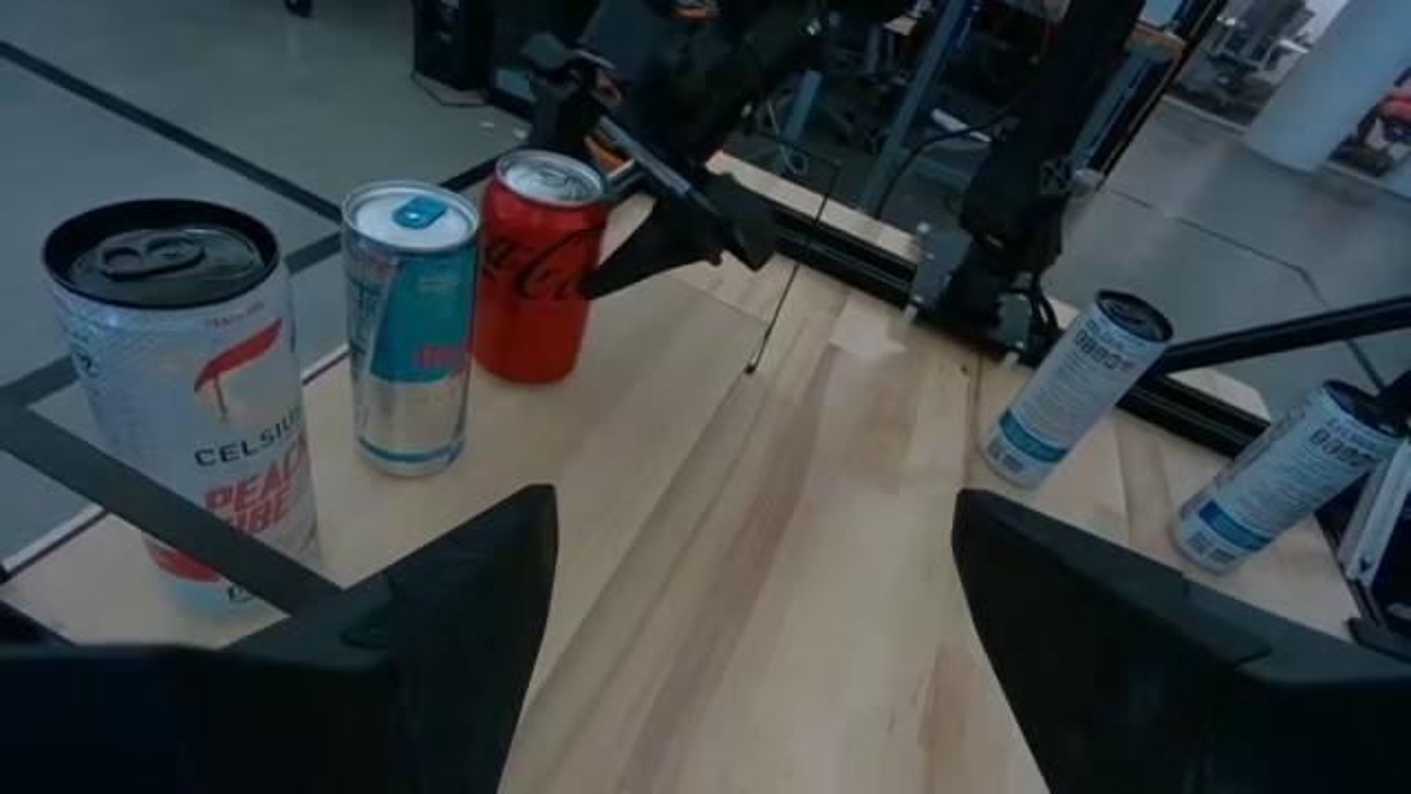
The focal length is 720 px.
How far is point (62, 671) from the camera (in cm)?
3.5
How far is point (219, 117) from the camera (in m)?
2.216
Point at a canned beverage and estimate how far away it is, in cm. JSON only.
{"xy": [168, 276], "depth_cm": 19.6}
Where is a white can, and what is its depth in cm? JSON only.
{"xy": [1110, 349], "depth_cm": 47.4}
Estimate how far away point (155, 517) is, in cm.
16.5
